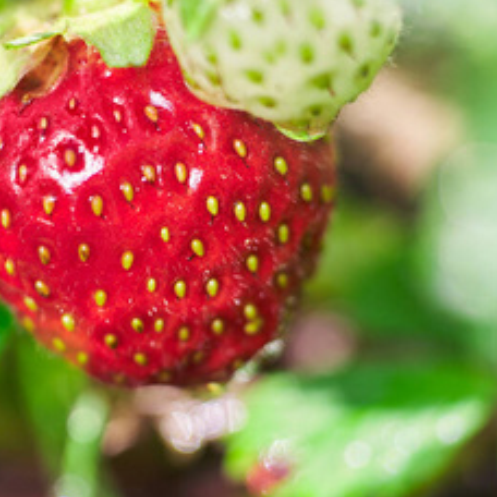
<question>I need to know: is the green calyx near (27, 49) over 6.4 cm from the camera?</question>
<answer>Yes</answer>
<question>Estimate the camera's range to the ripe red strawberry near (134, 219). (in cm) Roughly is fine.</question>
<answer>Around 14 cm</answer>
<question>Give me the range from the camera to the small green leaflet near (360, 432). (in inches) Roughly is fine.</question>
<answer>Around 8 in</answer>
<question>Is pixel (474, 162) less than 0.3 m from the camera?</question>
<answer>Yes</answer>
